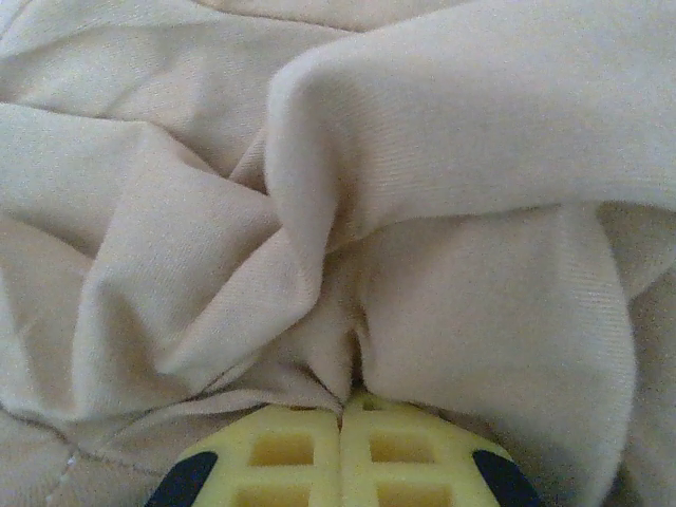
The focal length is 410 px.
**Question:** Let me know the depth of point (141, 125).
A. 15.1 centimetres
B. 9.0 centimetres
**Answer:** B

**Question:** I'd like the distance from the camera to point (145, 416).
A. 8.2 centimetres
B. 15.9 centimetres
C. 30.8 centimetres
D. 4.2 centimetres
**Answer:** A

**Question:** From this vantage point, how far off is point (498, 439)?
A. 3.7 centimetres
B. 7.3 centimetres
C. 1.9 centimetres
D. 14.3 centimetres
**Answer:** B

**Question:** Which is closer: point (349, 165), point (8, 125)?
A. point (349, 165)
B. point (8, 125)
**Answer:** A

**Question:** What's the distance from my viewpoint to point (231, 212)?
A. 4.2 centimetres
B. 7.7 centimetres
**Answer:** B

